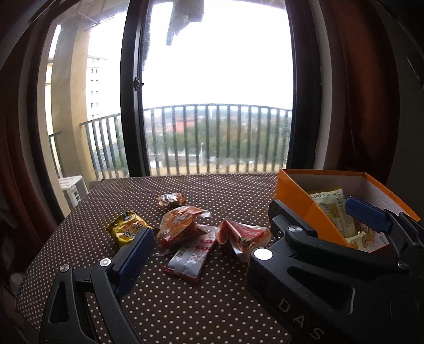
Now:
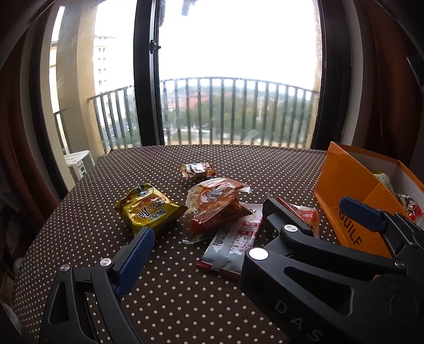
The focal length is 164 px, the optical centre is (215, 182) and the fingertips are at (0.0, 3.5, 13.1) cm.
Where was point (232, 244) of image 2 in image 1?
[190, 256]
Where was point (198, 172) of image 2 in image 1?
[171, 201]
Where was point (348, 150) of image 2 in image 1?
[299, 173]
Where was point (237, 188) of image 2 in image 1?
[195, 214]
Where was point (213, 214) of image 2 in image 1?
[176, 234]
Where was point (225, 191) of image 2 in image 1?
[186, 216]
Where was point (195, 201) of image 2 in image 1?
[166, 224]
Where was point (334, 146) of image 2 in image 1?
[281, 173]
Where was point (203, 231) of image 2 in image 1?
[170, 247]
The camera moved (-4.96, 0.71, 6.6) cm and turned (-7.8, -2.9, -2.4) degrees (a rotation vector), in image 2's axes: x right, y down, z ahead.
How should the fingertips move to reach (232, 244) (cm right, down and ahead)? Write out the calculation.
Match in image 1: (190, 256)
Lens distortion: too large to triangulate
Depth ≈ 17.8 cm
Right of the camera ≈ 1.9 cm
Down from the camera ≈ 7.1 cm
From the fingertips = (right, down, depth) - fingertips = (1.9, 7.1, 17.8) - (0.0, 3.5, 13.1) = (1.9, 3.6, 4.7) cm
Would closing now pinch that exact spot? no
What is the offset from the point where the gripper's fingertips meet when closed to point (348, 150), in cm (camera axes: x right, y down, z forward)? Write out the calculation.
Match in image 1: (299, 173)
Lens distortion: too large to triangulate
Depth ≈ 20.7 cm
Right of the camera ≈ 22.7 cm
Down from the camera ≈ -5.6 cm
From the fingertips = (right, down, depth) - fingertips = (22.7, -5.6, 20.7) - (0.0, 3.5, 13.1) = (22.7, -9.1, 7.6) cm
Would closing now pinch that exact spot? no
